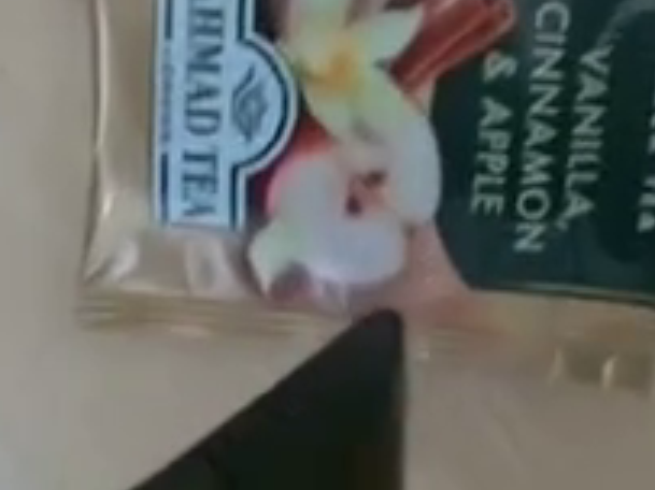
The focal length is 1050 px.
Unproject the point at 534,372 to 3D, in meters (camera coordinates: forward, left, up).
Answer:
(0.135, -0.027, -0.017)

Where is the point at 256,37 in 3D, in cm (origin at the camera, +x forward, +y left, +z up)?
(12.9, 0.8, 2.6)

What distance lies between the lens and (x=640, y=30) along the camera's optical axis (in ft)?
0.393

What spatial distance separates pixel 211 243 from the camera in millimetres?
139

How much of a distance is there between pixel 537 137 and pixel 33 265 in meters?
0.069

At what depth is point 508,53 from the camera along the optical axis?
4.86 inches

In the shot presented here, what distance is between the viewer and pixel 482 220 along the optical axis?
129 millimetres

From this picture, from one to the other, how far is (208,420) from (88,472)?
1.9 centimetres

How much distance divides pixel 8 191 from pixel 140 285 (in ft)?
0.069

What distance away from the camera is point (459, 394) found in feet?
0.453

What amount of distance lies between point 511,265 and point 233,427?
61 millimetres

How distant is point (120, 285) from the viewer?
144mm

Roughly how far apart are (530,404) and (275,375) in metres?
0.034

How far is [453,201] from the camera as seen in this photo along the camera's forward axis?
0.129 meters

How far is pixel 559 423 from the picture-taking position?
0.447 feet

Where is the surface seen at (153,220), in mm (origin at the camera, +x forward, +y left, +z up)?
(140, 22, 3)

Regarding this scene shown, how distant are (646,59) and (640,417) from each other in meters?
0.047

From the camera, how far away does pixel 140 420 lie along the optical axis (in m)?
0.149
